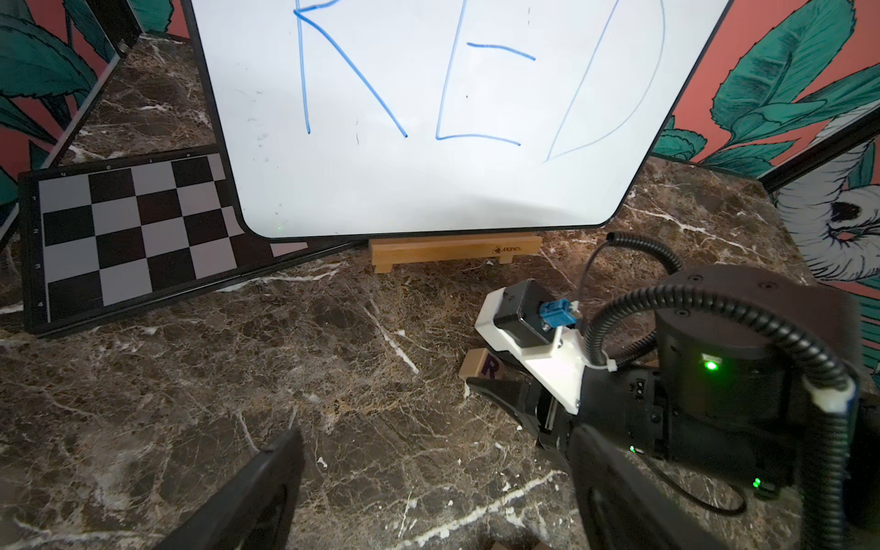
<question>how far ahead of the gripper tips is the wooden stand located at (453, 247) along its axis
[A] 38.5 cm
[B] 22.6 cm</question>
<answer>B</answer>
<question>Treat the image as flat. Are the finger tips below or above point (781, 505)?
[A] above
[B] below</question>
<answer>A</answer>
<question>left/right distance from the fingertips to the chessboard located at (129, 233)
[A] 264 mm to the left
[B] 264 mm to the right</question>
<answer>A</answer>
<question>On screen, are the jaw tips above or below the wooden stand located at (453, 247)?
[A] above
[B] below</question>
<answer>B</answer>
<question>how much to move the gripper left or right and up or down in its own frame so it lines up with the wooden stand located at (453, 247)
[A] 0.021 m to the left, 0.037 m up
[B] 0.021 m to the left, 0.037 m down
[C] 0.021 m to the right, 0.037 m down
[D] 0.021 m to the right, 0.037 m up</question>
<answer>C</answer>
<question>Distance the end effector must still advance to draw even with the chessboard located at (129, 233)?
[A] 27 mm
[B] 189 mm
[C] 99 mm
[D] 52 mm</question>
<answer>B</answer>
